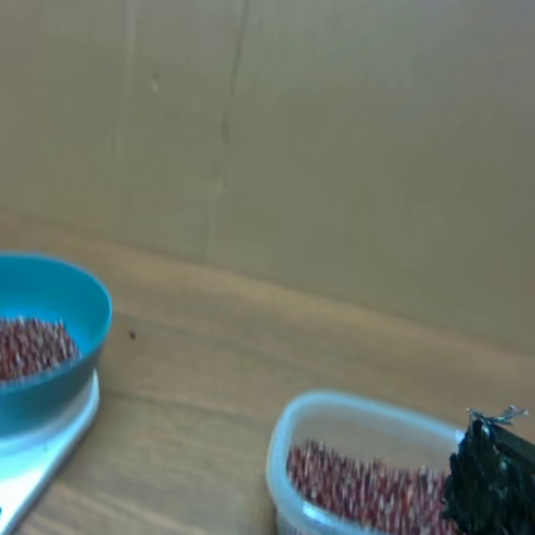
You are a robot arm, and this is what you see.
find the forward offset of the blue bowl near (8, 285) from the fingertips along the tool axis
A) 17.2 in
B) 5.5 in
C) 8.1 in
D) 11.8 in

D

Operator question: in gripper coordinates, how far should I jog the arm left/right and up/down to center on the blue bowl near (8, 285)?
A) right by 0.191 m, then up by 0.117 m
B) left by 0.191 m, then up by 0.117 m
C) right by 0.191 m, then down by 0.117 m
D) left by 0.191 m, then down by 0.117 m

D

